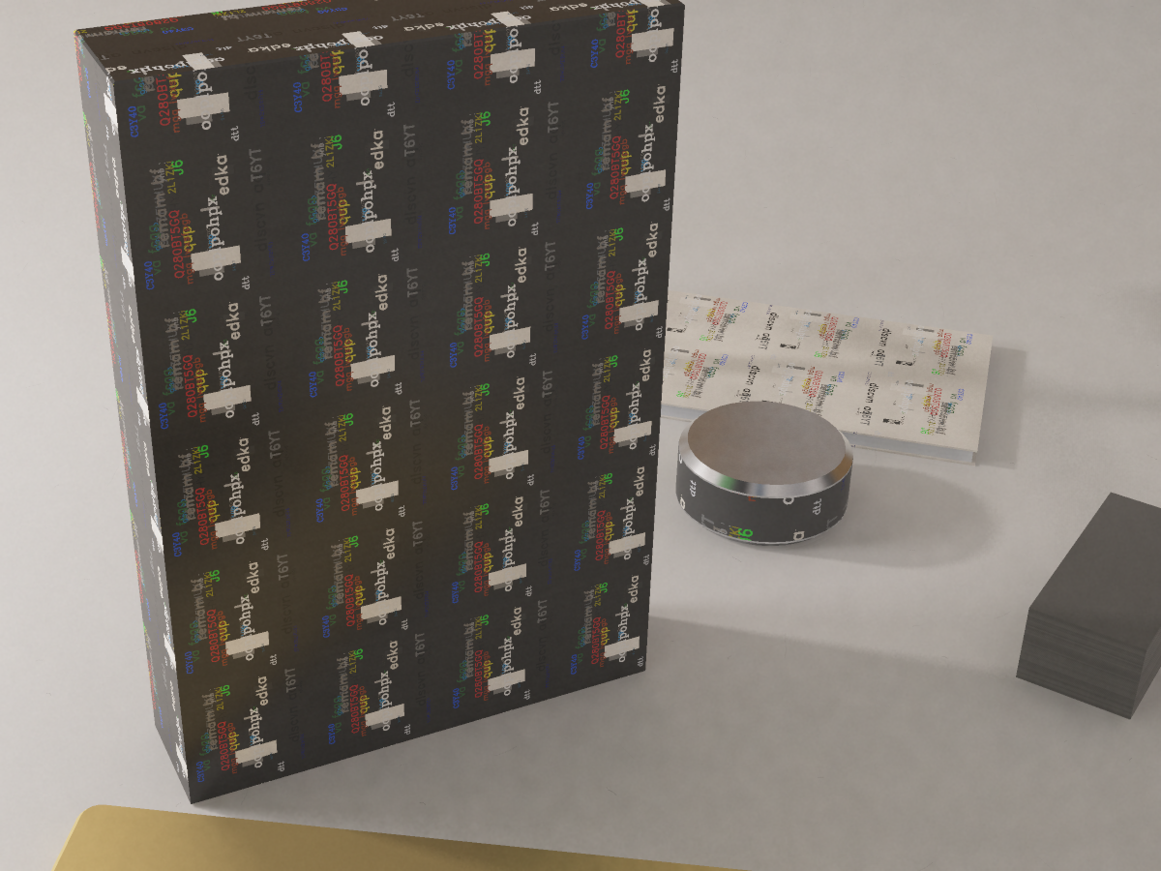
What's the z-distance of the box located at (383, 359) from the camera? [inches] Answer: 27in.
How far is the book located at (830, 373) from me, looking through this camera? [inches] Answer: 40in.
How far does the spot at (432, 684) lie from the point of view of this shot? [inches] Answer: 30in.
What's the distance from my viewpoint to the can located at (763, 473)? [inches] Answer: 35in.
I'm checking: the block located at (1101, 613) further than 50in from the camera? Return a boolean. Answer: False
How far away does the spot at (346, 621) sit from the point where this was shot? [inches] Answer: 29in.
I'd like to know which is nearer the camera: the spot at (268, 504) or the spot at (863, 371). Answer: The spot at (268, 504).
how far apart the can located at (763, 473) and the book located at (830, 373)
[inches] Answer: 6in.
